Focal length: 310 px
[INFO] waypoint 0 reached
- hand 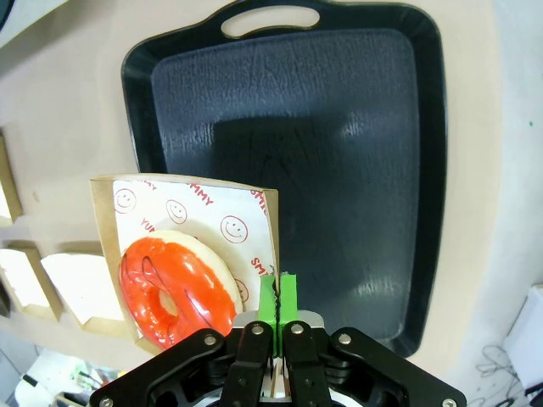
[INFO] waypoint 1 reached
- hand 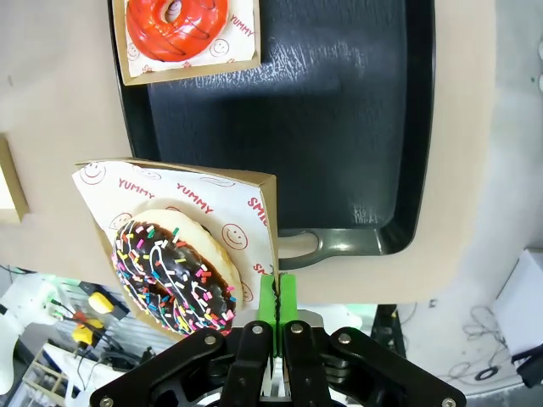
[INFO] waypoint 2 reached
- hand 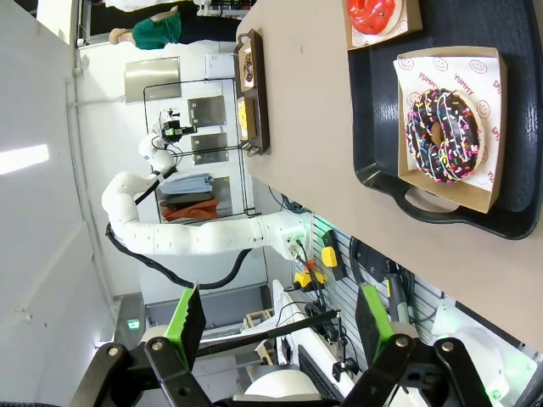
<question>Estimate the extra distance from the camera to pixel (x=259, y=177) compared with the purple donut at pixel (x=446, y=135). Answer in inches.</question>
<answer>~31.3 in</answer>
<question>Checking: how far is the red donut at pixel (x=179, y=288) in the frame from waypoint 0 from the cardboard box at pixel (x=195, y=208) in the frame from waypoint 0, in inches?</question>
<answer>~1.8 in</answer>
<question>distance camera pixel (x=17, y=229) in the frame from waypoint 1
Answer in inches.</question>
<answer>~16.9 in</answer>
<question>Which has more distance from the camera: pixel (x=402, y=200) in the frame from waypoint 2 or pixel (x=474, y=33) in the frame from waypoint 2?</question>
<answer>pixel (x=402, y=200) in the frame from waypoint 2</answer>
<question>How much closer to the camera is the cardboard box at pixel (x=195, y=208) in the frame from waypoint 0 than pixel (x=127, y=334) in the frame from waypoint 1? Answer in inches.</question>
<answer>23.9 in</answer>
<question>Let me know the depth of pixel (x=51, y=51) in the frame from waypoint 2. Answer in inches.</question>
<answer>~105.7 in</answer>
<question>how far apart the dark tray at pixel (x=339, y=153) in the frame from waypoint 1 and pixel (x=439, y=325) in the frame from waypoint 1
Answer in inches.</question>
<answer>~72.8 in</answer>
